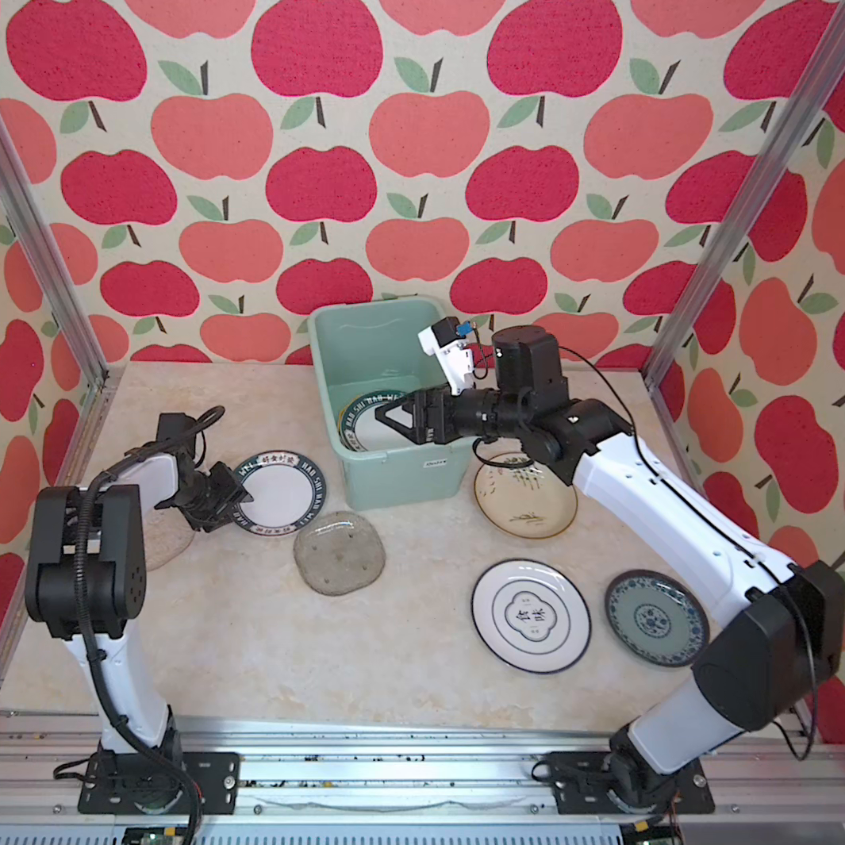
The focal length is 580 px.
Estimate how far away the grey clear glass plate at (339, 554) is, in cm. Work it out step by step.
Edge pixels: (307, 522), (371, 586)
True size ≈ 15.1 cm
Apparent size = √((371 - 307)² + (586 - 522)²) = 91 px
Depth = focal length · true size / apparent size = 580 · 15.1 / 91 = 96.2 cm
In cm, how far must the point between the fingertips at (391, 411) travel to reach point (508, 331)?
19.2
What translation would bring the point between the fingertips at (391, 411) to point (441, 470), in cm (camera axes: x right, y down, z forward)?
9.6, 9.2, 18.0
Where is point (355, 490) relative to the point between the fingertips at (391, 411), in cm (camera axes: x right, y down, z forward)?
-4.4, 12.8, 20.8
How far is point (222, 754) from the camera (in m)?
0.78
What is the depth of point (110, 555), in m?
0.53
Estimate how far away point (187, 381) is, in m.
1.23
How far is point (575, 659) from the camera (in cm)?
84.3
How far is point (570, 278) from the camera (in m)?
1.11
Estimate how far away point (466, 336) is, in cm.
70.4
